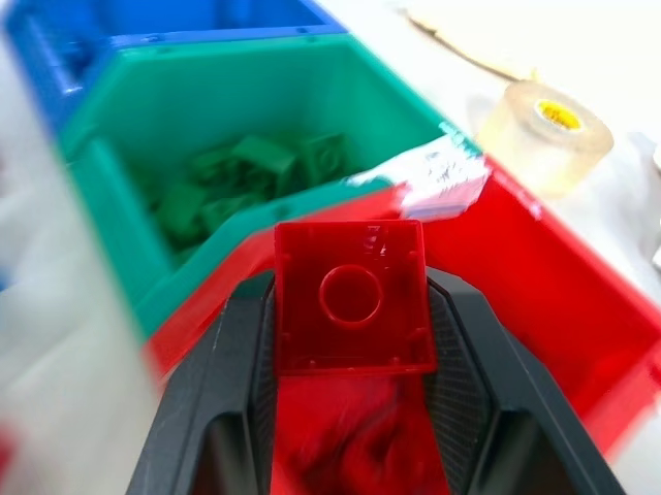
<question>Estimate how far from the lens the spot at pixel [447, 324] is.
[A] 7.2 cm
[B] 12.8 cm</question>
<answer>A</answer>
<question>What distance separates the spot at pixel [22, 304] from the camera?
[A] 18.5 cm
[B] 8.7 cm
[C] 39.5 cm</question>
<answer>A</answer>
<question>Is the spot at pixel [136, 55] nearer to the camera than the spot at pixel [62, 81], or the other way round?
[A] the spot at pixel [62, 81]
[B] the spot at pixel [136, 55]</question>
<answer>B</answer>
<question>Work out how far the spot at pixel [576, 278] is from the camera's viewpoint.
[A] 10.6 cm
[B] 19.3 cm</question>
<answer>B</answer>
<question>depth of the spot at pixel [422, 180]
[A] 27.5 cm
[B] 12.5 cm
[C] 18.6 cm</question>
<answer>C</answer>
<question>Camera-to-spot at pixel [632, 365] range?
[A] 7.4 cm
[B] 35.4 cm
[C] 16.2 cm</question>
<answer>C</answer>
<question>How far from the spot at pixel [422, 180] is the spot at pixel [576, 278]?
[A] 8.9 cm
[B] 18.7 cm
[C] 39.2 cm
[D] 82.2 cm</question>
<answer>A</answer>
